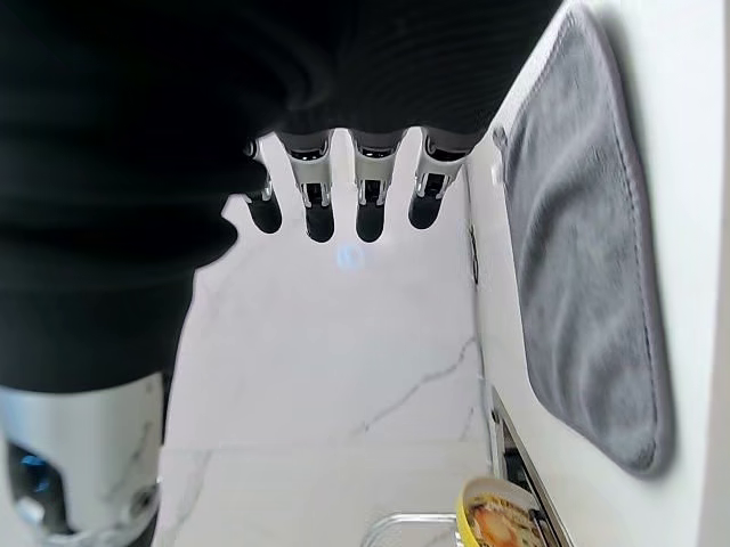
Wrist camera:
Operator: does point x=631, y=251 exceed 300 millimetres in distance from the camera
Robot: No.
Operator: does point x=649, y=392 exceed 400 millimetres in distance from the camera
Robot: No.
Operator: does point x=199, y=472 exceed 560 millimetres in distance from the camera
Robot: Yes.
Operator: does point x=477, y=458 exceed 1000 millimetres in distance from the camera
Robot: No.
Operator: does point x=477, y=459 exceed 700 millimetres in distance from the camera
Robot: Yes.
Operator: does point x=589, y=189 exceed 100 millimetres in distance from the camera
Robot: Yes.
